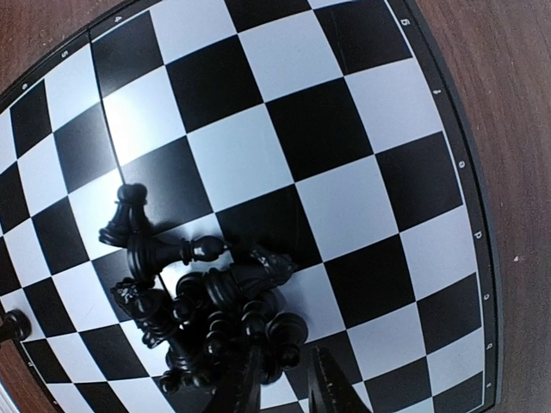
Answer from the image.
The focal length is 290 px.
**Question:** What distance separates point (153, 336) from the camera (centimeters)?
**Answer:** 9.6 centimeters

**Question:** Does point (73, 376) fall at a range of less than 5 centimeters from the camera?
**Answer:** no

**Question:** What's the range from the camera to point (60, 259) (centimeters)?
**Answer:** 11.2 centimeters

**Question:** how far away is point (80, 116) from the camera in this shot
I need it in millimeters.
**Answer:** 105 millimeters

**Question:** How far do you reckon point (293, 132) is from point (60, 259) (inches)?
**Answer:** 4.8 inches

